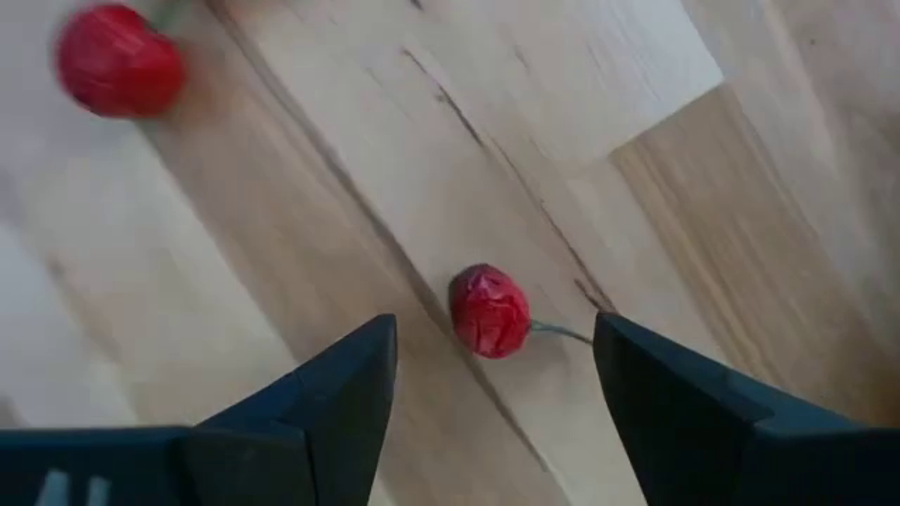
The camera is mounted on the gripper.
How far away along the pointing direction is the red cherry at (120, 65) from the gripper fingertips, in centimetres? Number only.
1.4
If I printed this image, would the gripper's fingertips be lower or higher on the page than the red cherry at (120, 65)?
lower
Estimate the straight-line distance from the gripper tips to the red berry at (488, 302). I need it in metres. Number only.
0.009
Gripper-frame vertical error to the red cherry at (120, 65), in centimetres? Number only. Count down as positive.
-6.0
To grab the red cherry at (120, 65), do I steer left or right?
left
